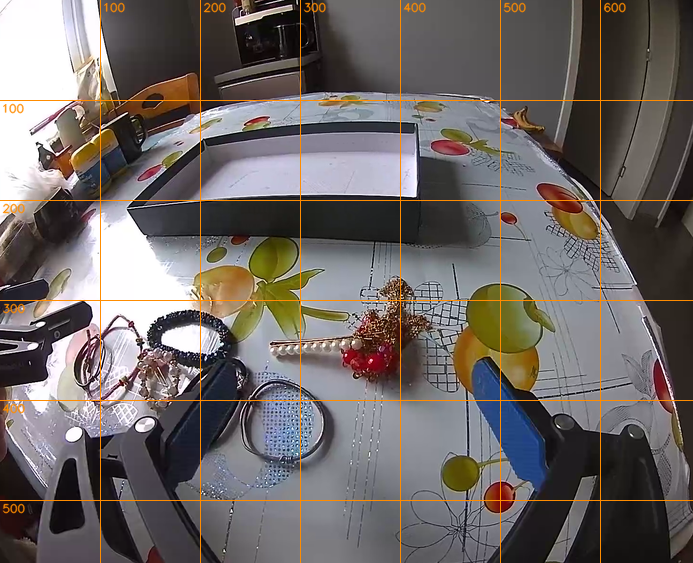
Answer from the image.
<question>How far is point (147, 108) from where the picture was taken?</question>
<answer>67.1cm</answer>
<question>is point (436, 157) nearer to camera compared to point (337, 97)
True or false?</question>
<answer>True</answer>
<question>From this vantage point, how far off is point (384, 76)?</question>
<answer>116.4cm</answer>
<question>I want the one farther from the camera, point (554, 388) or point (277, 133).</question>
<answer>Point (277, 133)</answer>
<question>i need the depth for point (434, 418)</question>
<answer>13.3cm</answer>
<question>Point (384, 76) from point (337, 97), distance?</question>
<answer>87.3cm</answer>
